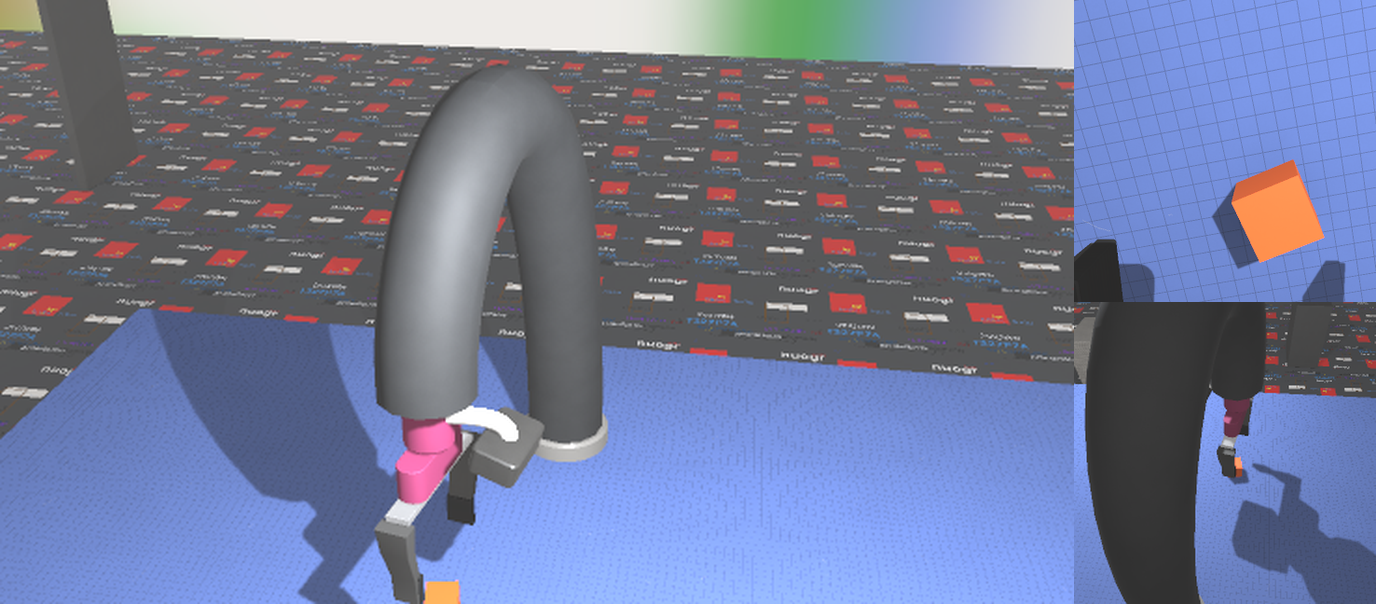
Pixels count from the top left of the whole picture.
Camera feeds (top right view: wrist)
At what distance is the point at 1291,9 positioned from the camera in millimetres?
168

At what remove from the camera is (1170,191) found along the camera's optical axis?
189 mm

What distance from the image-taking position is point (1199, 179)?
186 mm

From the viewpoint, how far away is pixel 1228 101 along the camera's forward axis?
178mm

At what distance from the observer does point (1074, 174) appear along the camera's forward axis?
0.19 m

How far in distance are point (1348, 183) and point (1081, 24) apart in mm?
133

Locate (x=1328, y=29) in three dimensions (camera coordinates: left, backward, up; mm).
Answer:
(-43, -168, 50)

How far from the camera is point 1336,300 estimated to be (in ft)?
0.63

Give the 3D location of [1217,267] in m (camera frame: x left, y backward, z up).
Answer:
(0.003, -0.194, -0.057)

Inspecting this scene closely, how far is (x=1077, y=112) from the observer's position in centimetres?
18.6

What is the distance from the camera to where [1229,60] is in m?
0.17
